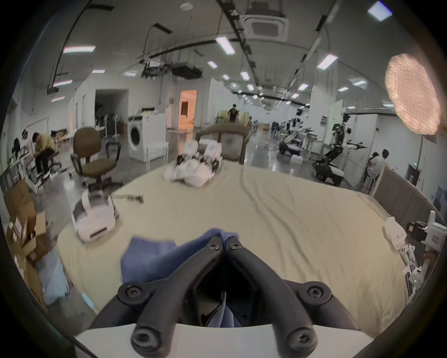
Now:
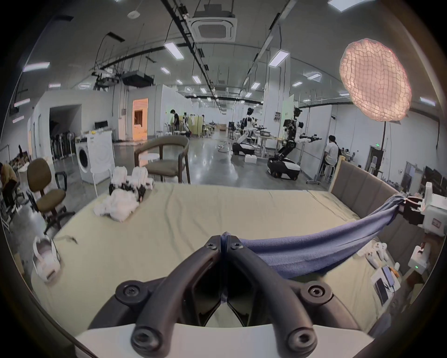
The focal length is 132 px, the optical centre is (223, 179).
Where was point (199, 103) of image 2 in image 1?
[244, 100]
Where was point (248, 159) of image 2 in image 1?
[294, 159]
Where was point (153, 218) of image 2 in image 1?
[231, 188]
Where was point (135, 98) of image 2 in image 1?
[183, 88]
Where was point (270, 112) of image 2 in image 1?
[317, 116]
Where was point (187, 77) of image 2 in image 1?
[234, 73]
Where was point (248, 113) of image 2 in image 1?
[297, 114]
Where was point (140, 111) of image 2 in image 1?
[186, 102]
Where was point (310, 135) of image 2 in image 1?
[356, 142]
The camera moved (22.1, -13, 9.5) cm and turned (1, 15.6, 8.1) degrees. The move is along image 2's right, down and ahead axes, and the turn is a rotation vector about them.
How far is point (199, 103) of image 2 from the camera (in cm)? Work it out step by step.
Match in image 1: (244, 100)
Lens distortion: too large to triangulate
Estimated depth ≈ 649.5 cm
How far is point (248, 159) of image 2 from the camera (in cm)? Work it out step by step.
Match in image 1: (294, 159)
Lens distortion: too large to triangulate
Estimated depth ≈ 346.2 cm
